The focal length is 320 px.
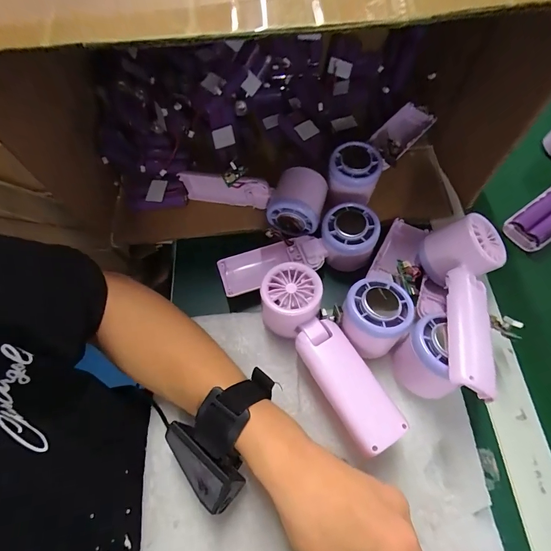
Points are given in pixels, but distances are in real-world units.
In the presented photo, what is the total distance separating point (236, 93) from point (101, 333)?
1.036 ft

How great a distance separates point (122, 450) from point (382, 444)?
214mm

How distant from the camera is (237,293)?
32.1cm

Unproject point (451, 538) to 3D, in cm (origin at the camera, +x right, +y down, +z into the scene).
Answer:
(13.5, 20.1, 24.6)

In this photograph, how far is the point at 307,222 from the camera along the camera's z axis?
1.108ft

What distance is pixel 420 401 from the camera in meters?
0.282

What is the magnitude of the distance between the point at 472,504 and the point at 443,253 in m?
0.206

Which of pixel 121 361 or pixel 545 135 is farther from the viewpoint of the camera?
pixel 545 135

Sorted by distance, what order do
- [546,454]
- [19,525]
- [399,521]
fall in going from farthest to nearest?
[546,454], [399,521], [19,525]

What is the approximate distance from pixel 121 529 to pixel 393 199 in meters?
0.399

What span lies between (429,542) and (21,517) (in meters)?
0.276

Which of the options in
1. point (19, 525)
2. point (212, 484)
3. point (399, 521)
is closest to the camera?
point (19, 525)

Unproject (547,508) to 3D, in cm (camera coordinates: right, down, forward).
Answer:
(21.8, 18.7, 25.8)

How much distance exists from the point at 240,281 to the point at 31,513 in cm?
22.2

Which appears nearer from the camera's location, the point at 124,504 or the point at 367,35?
the point at 124,504

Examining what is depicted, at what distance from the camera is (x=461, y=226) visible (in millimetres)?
291

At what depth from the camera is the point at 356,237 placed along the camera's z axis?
31.1 centimetres

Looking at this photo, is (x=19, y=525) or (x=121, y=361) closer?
(x=19, y=525)

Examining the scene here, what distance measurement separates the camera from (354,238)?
0.311 m

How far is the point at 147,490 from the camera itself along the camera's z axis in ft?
0.877

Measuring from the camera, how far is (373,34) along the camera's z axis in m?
0.417

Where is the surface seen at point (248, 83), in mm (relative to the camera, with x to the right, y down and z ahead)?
(-33, -234, 393)

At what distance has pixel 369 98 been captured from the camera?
0.425 metres
